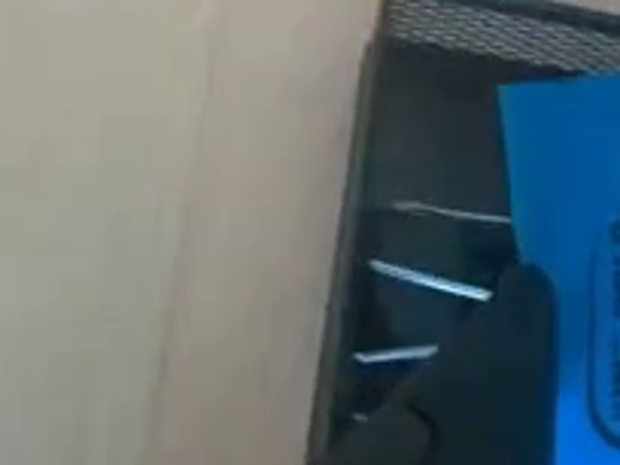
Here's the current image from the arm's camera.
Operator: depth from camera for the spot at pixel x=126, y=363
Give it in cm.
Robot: About 18.9 cm.
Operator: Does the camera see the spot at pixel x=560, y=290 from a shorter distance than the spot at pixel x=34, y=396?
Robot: Yes.
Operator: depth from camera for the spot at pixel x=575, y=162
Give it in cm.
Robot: About 10.2 cm.
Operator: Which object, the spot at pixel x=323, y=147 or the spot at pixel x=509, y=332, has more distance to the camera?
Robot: The spot at pixel x=323, y=147.
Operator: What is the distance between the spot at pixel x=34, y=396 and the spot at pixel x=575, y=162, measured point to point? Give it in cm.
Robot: About 11.8 cm.
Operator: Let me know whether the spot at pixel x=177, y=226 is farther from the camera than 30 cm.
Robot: No.
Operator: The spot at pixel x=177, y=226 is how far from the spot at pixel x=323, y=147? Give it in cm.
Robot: About 3.1 cm.
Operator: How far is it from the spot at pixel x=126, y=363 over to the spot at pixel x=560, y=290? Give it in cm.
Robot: About 10.5 cm.
